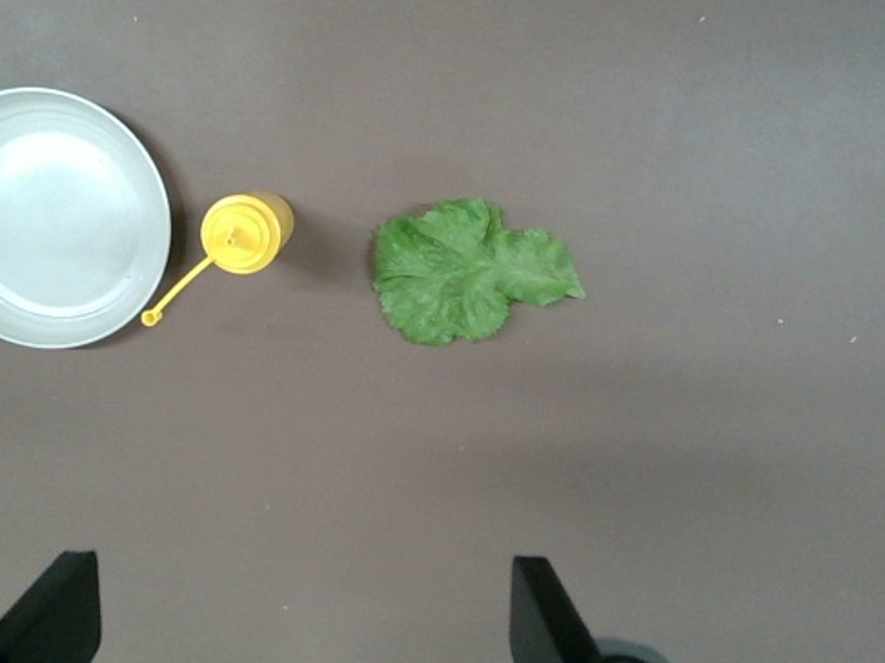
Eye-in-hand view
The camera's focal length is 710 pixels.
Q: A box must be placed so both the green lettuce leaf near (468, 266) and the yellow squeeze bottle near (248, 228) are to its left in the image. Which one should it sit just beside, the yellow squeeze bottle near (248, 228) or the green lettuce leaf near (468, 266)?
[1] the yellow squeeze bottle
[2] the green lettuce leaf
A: [2] the green lettuce leaf
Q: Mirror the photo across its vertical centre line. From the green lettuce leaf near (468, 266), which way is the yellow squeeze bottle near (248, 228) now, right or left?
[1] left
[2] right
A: [2] right
